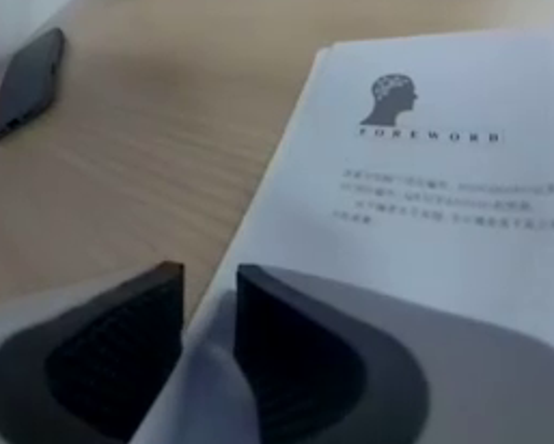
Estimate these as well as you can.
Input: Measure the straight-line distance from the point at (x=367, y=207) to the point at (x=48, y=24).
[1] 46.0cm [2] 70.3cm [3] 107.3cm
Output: [1] 46.0cm
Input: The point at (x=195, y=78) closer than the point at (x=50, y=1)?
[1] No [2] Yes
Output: [2] Yes
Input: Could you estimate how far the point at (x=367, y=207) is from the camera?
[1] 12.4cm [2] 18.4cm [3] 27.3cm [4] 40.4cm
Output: [1] 12.4cm
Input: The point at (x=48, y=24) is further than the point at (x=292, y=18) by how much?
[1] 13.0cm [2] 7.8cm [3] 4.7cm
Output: [1] 13.0cm
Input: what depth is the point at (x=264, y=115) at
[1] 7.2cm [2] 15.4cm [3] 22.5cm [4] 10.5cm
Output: [2] 15.4cm
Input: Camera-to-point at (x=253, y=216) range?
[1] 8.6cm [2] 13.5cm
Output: [2] 13.5cm
